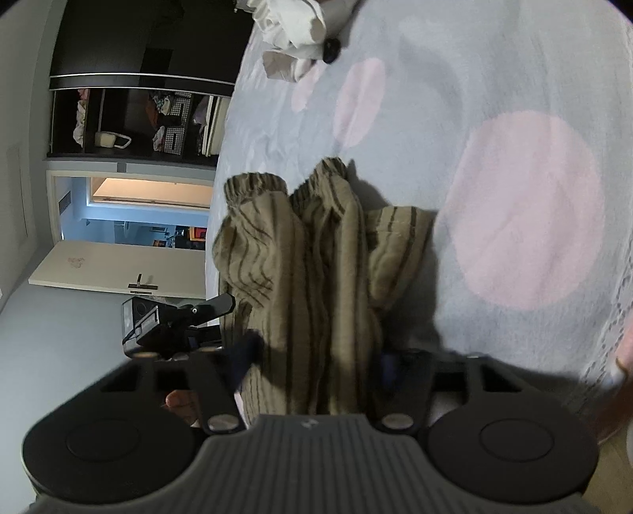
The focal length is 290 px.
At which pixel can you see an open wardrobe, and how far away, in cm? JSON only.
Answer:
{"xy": [139, 119], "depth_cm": 235.4}

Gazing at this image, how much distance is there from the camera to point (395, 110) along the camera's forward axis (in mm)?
163

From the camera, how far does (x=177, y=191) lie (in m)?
3.80

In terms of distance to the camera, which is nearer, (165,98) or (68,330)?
(68,330)

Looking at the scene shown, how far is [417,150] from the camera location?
14.6 cm

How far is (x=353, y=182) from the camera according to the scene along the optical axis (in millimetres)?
206

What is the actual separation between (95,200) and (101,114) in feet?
5.57

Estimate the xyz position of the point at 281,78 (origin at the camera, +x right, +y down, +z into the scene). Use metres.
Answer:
(-0.044, -0.256, 0.342)

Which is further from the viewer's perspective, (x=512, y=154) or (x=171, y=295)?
(x=171, y=295)

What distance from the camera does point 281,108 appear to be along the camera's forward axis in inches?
15.78

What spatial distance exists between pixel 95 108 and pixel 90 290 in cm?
176.3

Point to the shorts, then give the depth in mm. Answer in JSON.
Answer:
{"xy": [317, 257], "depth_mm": 156}

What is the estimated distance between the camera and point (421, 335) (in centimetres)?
13.8

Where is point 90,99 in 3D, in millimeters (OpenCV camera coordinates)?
(-2097, -1569, 1831)

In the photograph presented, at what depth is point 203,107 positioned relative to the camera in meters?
2.33

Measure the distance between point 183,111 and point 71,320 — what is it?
209.7 cm

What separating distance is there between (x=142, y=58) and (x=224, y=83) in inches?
31.92

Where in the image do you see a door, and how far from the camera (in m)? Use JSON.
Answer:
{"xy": [119, 269], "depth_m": 2.302}

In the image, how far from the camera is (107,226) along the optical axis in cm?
361.1
